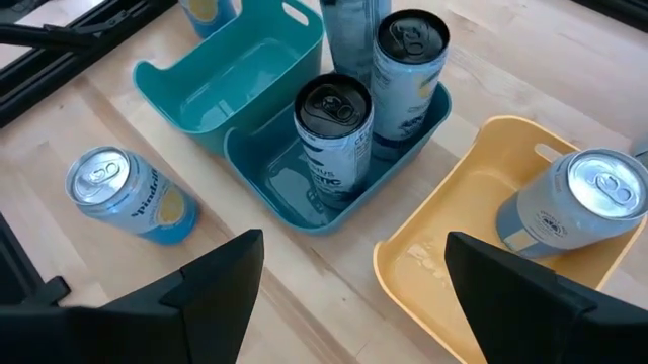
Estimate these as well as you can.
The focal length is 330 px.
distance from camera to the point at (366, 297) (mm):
327
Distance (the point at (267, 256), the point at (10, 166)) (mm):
378
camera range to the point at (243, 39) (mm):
447
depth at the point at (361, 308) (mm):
323
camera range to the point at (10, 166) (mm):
431
